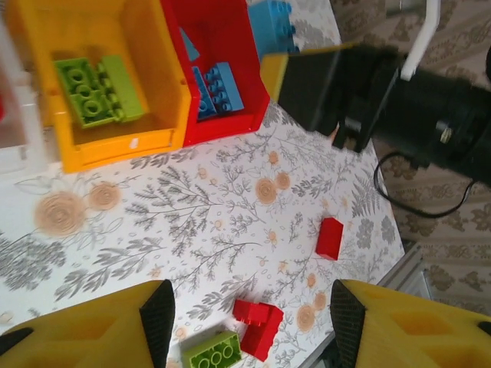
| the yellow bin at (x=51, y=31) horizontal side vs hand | Left |
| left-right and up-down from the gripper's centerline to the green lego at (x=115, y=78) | Left: 13.5 cm / up: 3.8 cm |
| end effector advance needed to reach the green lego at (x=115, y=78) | 24.2 cm |
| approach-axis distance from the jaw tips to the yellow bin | 26.1 cm |
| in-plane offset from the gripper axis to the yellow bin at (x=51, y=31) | Left: 19.8 cm / up: 8.1 cm |
